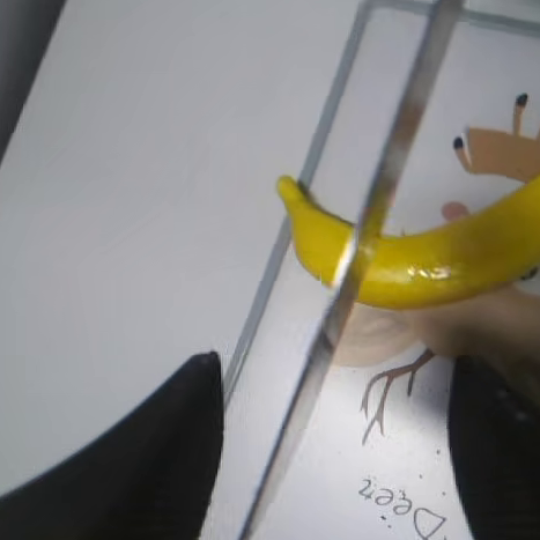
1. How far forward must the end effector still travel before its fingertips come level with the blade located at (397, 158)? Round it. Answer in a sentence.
The blade located at (397, 158) is 8 inches ahead.
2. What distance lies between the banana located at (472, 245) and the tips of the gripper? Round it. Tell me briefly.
Around 6 inches, I'd say.
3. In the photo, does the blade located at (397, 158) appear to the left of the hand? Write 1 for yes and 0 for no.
0
